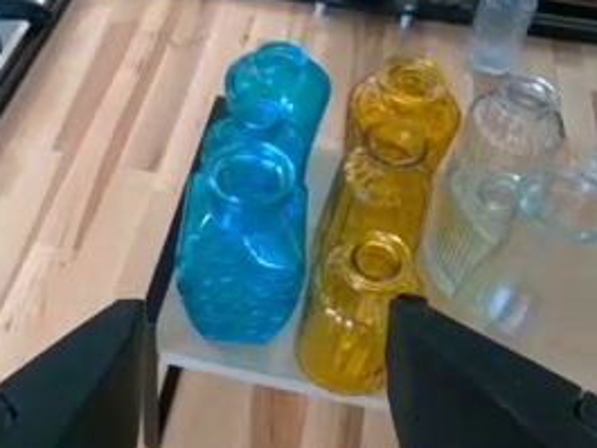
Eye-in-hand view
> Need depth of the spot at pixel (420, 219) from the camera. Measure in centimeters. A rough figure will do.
about 44 centimeters
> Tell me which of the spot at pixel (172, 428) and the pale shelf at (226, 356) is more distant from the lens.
the spot at pixel (172, 428)
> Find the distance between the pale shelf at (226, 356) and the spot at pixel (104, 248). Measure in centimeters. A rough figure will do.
about 27 centimeters
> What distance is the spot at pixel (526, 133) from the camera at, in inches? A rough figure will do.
about 18 inches
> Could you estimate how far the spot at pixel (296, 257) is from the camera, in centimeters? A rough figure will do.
about 38 centimeters
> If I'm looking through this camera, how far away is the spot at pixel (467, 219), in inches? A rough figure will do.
about 17 inches
